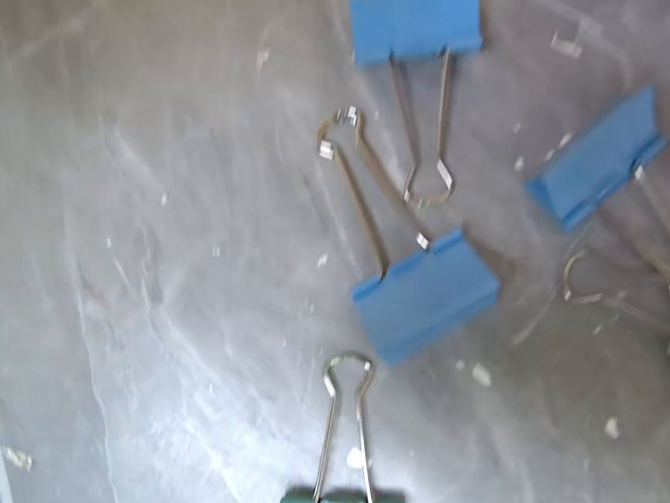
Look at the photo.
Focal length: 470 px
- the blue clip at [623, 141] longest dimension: 0.06 m.
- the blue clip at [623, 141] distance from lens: 0.18 m.
